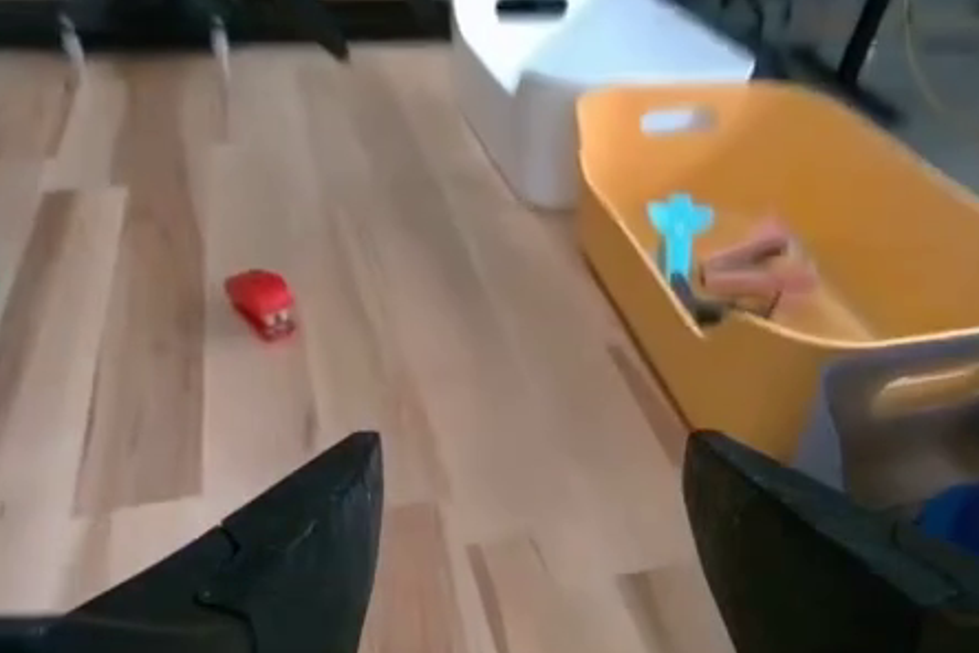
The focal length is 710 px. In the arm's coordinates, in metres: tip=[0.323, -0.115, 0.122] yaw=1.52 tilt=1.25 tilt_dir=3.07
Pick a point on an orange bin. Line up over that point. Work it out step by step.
Orange bin: pixel (944, 290)
Where the gripper would land: below the image
Error right in the image ≈ 0.199 m
Error up in the image ≈ 0.181 m
Image right, in the arm's axes = (cos(yaw), sin(yaw)) = (cos(1.52), sin(1.52)) = (0.051, 0.999)
Image up, in the arm's axes = (-sin(yaw), cos(yaw)) = (-0.999, 0.051)
Move = error right × image right + error up × image up = 0.199 × (0.051, 0.999) + 0.181 × (-0.999, 0.051) = (-0.171, 0.208) m
New position = tip + move = (0.323, -0.115) + (-0.171, 0.208) = (0.152, 0.093) m
Length of the move = √((-0.171)² + 0.208²) = 0.269 m
Lined up to begin with (within 0.02 m)? 0.269 ≥ 0.02, so no
